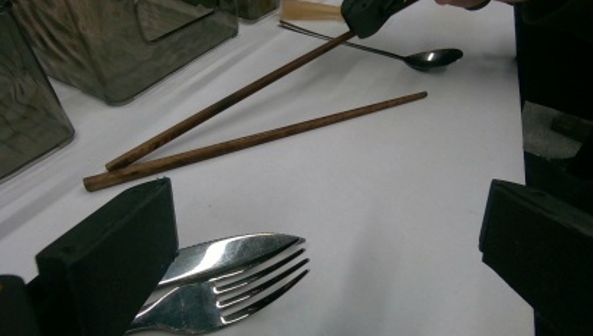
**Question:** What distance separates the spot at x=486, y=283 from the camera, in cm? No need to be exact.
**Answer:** About 15 cm.

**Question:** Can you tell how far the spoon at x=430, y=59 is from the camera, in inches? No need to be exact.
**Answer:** About 11 in.

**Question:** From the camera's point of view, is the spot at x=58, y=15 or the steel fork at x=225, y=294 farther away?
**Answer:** The spot at x=58, y=15.

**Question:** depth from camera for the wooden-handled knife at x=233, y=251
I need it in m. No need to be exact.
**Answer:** About 0.15 m.

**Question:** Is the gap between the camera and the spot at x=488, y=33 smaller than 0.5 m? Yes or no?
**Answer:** Yes.

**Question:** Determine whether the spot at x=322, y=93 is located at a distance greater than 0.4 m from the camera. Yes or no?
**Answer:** No.

